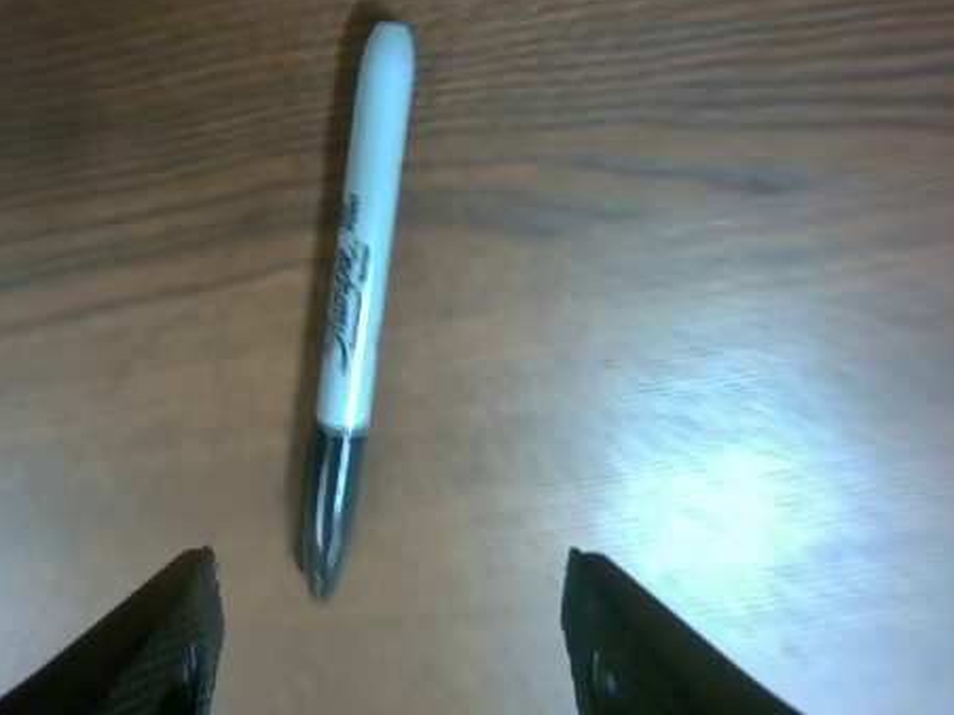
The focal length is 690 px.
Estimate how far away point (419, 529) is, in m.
0.18
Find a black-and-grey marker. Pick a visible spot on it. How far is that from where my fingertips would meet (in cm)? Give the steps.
Where the fingertips would meet: at (394, 584), depth ≈ 9.5 cm
Black-and-grey marker: at (390, 56), depth ≈ 13.5 cm
Forward = object depth − fingertip depth = 13.5 − 9.5 = 4.0 cm
Right of the fingertips ≈ -0.1 cm
Down from the fingertips ≈ -8.9 cm
Total distance = √(forward² + right² + down²) = √(4.0² + (-0.1)² + (-8.9)²) = 9.8 cm
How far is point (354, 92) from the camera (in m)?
0.14
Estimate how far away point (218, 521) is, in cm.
17.9
